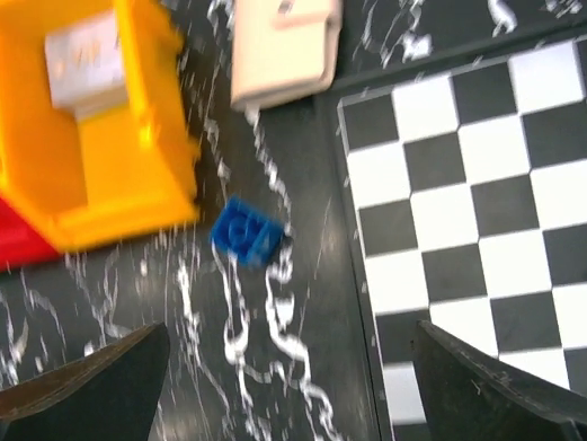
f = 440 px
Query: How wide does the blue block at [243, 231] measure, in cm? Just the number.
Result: 4.5
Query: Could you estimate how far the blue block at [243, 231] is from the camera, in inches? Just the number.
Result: 11.7
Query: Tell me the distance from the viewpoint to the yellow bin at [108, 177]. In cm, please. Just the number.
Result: 36.5
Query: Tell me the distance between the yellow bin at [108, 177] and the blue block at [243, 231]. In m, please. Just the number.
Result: 0.147
